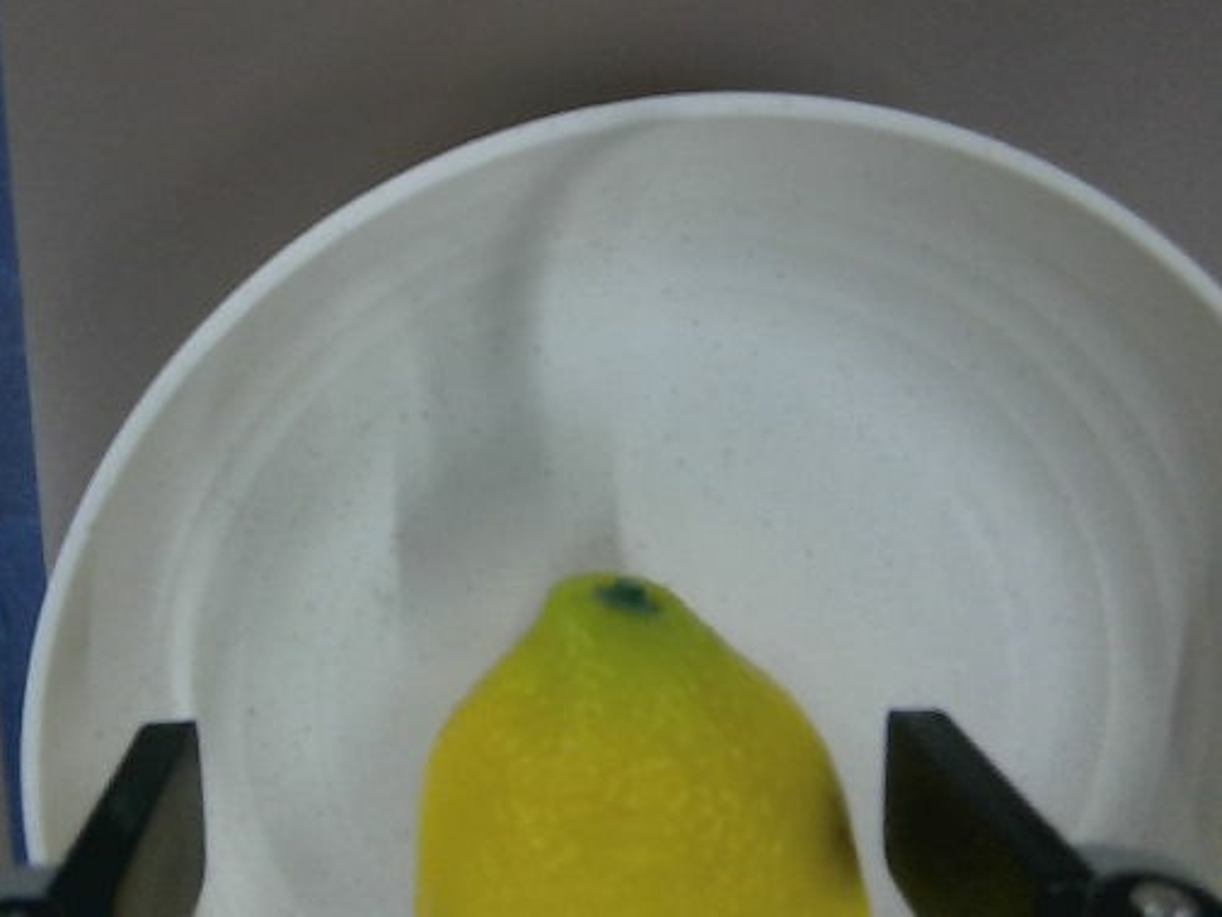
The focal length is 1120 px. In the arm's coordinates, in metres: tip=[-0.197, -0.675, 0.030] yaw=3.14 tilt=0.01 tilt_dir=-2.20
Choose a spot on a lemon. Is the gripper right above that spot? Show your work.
Lemon: at (642, 775)
Spot straight below the gripper: (538, 749)
Gap right in the picture ≈ 0.010 m
Gap up in the picture ≈ 0.010 m (measured in the arm's xy plane; from this camera angle, the point appears below the landing spot)
Picture right, in the arm's axes = (cos(yaw), sin(yaw)) = (cos(3.14), sin(3.14)) = (-1.000, 0.002)
Picture up, in the arm's axes = (-sin(yaw), cos(yaw)) = (-0.002, -1.000)
Move = gap right · picture right + gap up · picture up = 0.010 · (-1.000, 0.002) + 0.010 · (-0.002, -1.000) = (-0.010, -0.010) m
Goal = tip + move = (-0.197, -0.675) + (-0.010, -0.010) = (-0.207, -0.685) m
Distance to move = √((-0.010)² + (-0.010)²) = 0.014 m
Lined up (within 0.02 m)? 0.014 < 0.02, so yes
